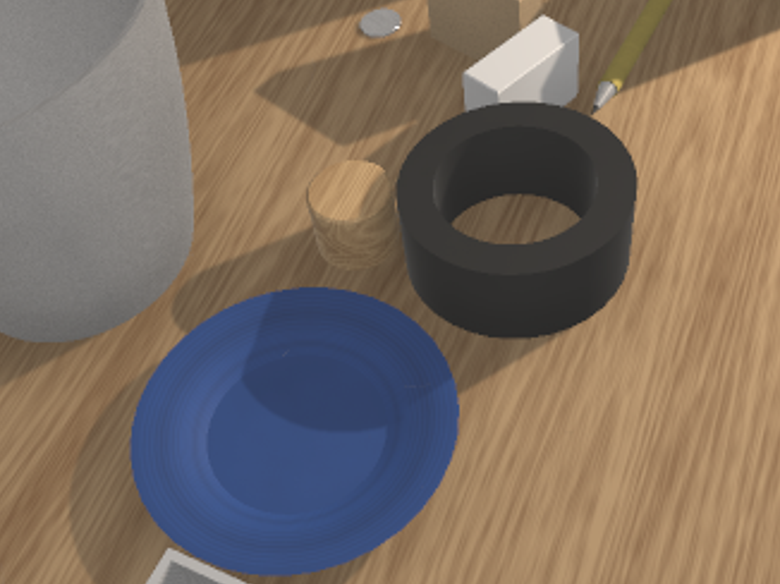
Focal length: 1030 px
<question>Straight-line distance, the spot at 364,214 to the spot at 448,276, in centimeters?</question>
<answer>5.7 cm</answer>
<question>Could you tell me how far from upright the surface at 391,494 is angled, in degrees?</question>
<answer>73 deg</answer>
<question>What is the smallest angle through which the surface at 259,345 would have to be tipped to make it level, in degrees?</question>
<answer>25 deg</answer>
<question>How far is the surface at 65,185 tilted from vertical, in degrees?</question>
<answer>5 deg</answer>
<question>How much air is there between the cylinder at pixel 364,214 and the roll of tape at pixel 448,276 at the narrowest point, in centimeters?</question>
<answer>0.4 cm</answer>
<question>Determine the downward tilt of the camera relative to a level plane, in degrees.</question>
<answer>51 deg</answer>
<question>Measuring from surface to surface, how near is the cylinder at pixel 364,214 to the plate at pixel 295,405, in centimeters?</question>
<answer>2.3 cm</answer>
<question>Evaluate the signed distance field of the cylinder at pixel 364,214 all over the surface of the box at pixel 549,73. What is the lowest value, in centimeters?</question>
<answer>7.1 cm</answer>
